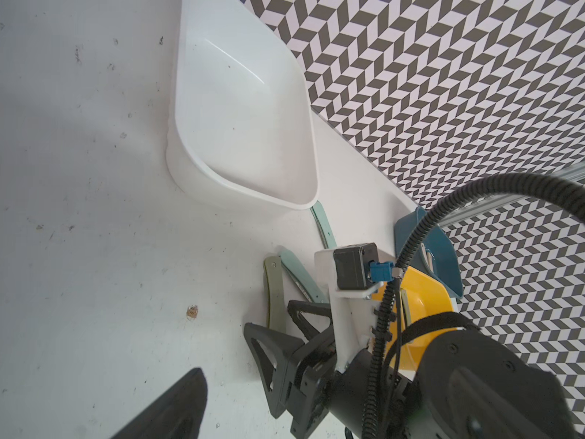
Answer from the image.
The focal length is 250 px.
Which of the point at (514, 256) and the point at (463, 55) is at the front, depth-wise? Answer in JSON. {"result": "point at (463, 55)"}
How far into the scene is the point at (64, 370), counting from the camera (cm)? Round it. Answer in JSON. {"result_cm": 17}
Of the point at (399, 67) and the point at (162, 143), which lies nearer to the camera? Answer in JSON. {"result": "point at (162, 143)"}
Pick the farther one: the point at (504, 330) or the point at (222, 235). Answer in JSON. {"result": "point at (504, 330)"}
